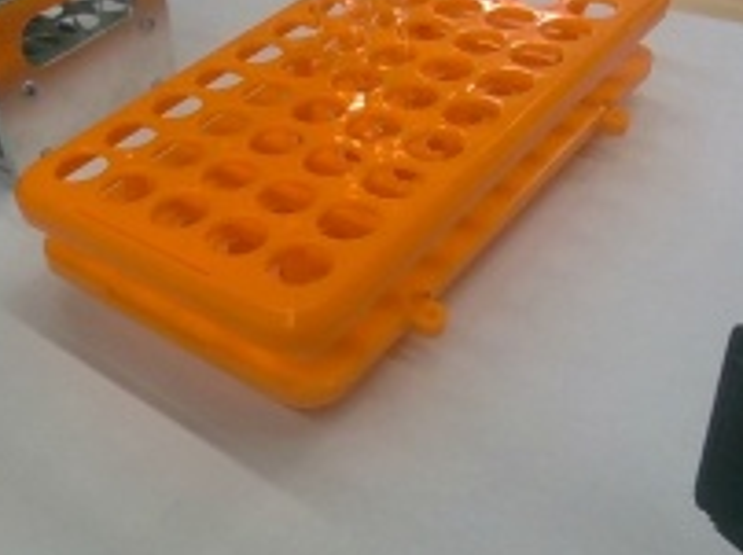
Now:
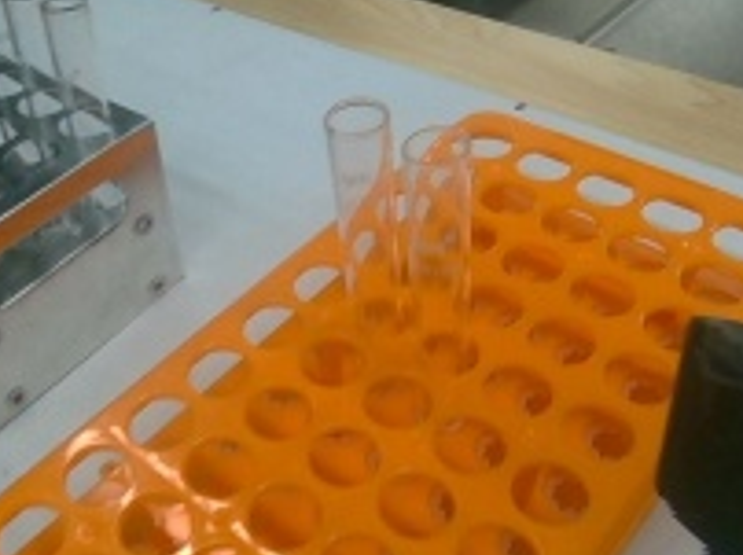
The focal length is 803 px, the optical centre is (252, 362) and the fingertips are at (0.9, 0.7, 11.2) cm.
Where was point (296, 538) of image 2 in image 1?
[284, 153]
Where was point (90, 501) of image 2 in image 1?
[130, 147]
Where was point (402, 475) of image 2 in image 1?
[361, 115]
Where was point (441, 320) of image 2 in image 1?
[387, 42]
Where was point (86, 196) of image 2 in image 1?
out of view
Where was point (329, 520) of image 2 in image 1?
[308, 138]
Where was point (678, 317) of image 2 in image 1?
[567, 26]
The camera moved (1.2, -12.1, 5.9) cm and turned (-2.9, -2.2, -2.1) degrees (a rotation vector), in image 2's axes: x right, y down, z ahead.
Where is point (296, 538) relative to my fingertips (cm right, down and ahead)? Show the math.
In image 1: (284, 153)
Lens distortion: small
With the camera's turn undone = (284, 153) rotated by (2.9, 2.2, 2.1) degrees = (324, 110)
Shift in y = 110 - 538 = -428 px
Pixels from centre = 110 - 362 = -252 px
Depth = (focal length * move down - pixels from centre * move ahead) / shift = (803 * (-12.1) - (-252) * 5.9) / (-428) = (-9716.3 - (-1486.8)) / (-428) = -8229.5 / (-428) = 19.2 cm
Right of the camera = (x - centre x) * depth / focal length = (296 - 252) * 19.2 / 803 = 1.1 cm
Down from the camera = (y - centre y) * depth / focal length = (538 - 362) * 19.2 / 803 = 4.2 cm
Offset = (right, down, depth) - fingertips = (1.1, 4.2, 19.2) - (0.9, 0.7, 11.2) = (0.2, 3.5, 8.0) cm
Between the fingers? no
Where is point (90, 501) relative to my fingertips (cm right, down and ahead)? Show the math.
In image 1: (130, 147)
Lens distortion: small
With the camera's turn undone = (130, 147) rotated by (2.9, 2.2, 2.1) degrees = (169, 100)
Shift in y = 100 - 501 = -401 px
Pixels from centre = 100 - 362 = -262 px
Depth = (focal length * move down - pixels from centre * move ahead) / shift = (803 * (-12.1) - (-262) * 5.9) / (-401) = (-9716.3 - (-1545.8)) / (-401) = -8170.5 / (-401) = 20.4 cm
Right of the camera = (x - centre x) * depth / focal length = (90 - 252) * 20.4 / 803 = -4.1 cm
Down from the camera = (y - centre y) * depth / focal length = (501 - 362) * 20.4 / 803 = 3.5 cm
Offset = (right, down, depth) - fingertips = (-4.1, 3.5, 20.4) - (0.9, 0.7, 11.2) = (-5.0, 2.8, 9.2) cm
Between the fingers? no
